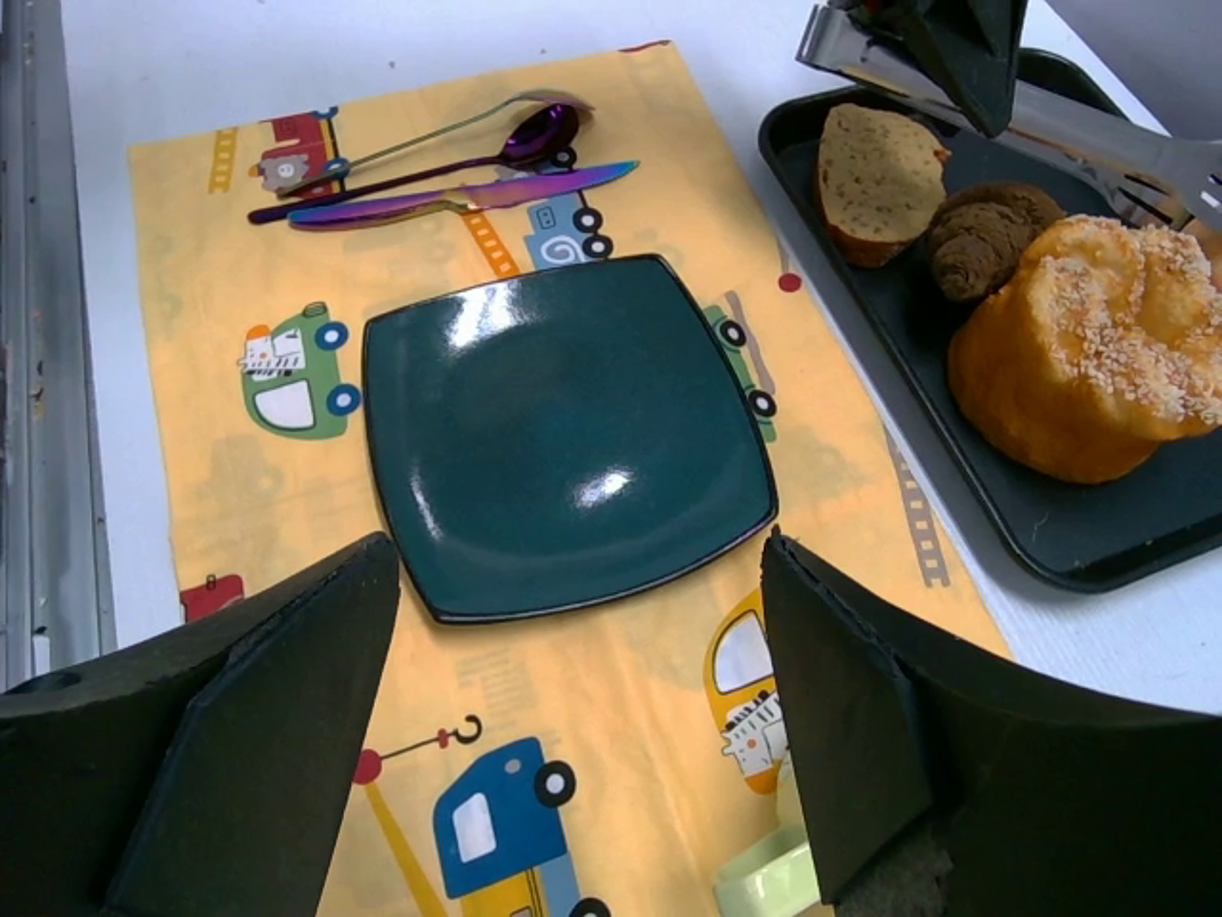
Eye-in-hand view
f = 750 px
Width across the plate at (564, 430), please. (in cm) 18.6 centimeters.
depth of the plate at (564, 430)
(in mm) 368 millimeters.
